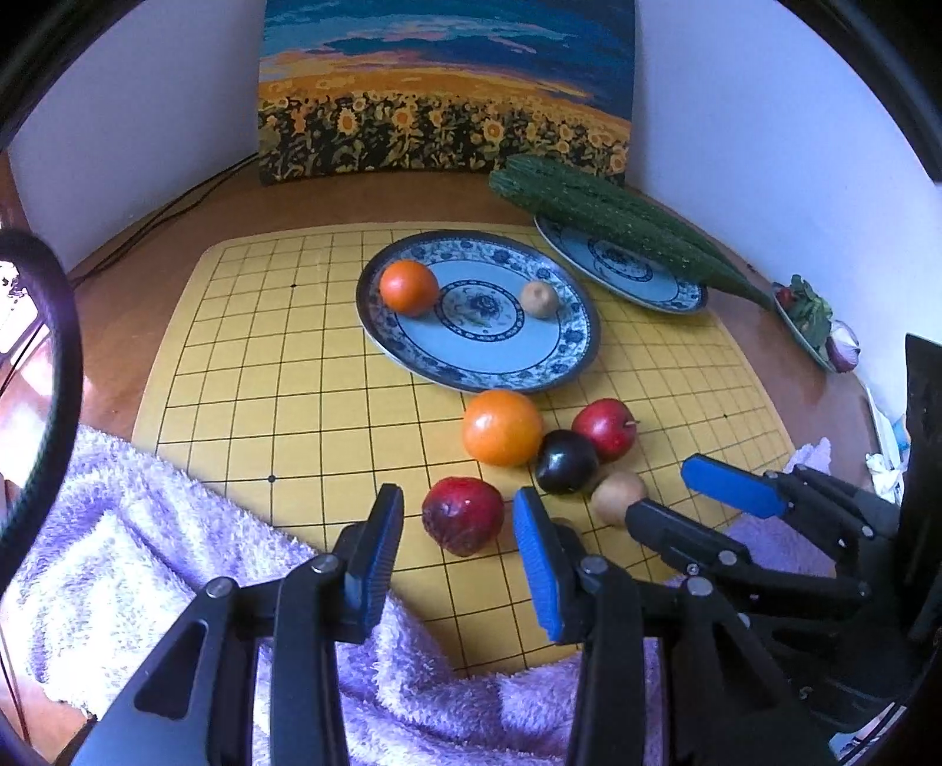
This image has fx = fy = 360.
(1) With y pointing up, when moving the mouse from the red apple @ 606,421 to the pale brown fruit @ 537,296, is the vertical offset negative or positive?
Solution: positive
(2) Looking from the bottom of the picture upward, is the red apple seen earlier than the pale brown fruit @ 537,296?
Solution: yes
